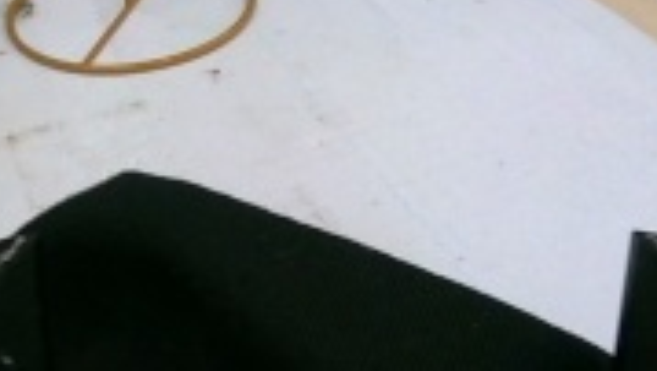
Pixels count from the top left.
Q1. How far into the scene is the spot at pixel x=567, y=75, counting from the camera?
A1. 45.2 cm

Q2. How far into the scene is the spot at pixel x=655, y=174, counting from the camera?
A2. 38.5 cm

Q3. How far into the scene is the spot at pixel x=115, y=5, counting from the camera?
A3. 51.0 cm

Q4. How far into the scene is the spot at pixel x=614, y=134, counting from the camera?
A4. 41.0 cm

